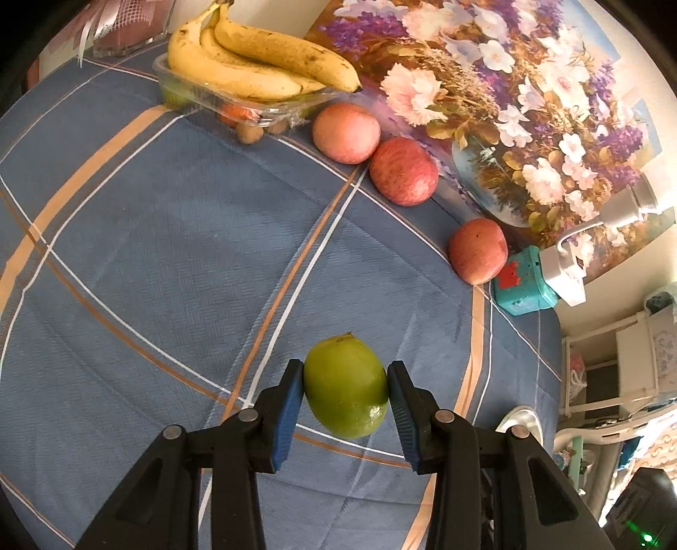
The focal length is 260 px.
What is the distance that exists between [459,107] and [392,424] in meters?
0.34

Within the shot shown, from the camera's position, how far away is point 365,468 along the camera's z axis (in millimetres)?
178

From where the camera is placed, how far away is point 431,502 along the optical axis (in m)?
0.19

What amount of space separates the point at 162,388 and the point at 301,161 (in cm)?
23.2

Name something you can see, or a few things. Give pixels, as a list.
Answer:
- clear plastic box [254, 104]

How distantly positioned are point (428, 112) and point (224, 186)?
0.795 feet

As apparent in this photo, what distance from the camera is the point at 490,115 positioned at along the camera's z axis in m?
0.21

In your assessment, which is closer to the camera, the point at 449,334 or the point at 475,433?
the point at 475,433

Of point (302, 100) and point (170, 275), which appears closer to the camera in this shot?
point (170, 275)

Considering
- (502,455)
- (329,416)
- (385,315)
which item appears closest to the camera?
(502,455)

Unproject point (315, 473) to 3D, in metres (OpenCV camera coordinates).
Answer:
(-0.020, 0.131, 0.159)

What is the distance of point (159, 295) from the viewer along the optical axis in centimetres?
14.4

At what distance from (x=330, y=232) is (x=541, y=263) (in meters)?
0.29

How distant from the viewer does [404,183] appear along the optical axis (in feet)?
0.81

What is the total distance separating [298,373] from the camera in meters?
0.11

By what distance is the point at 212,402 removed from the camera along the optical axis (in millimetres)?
143

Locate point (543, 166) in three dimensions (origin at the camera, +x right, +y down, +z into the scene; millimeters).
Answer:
(262, -170, 231)

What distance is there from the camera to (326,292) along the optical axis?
0.21 meters
